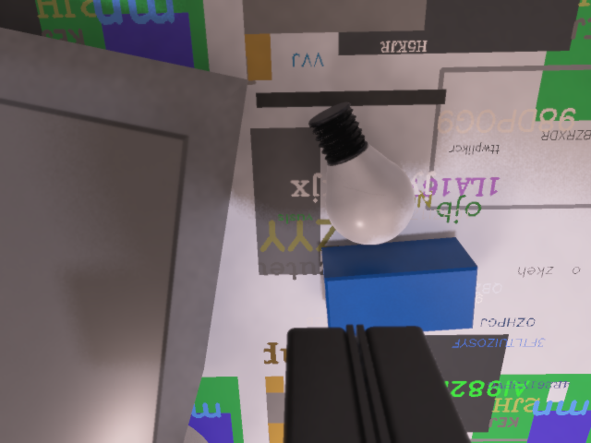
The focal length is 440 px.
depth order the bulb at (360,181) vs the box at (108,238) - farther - the bulb
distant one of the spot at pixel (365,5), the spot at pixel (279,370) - the spot at pixel (279,370)
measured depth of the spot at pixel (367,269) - 6.9 inches
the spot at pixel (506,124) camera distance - 6.9 inches
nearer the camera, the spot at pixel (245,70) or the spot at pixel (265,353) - the spot at pixel (245,70)
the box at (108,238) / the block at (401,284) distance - 4.6 inches
